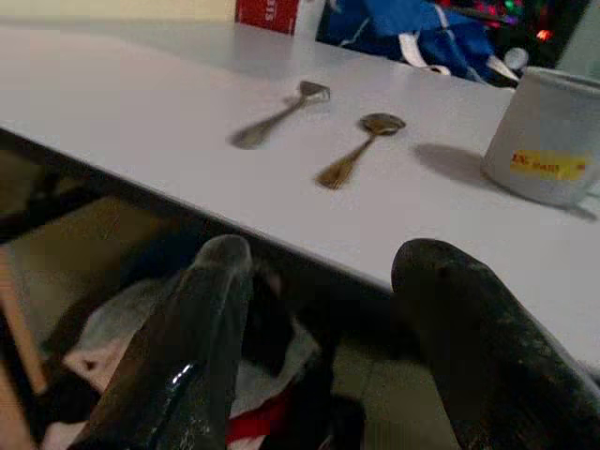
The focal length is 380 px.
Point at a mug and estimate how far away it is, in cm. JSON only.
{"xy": [550, 137], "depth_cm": 24.2}
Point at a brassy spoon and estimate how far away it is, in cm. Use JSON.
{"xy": [358, 151], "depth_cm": 29.8}
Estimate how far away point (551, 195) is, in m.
0.263
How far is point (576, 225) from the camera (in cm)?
25.2
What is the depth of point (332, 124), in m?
0.343
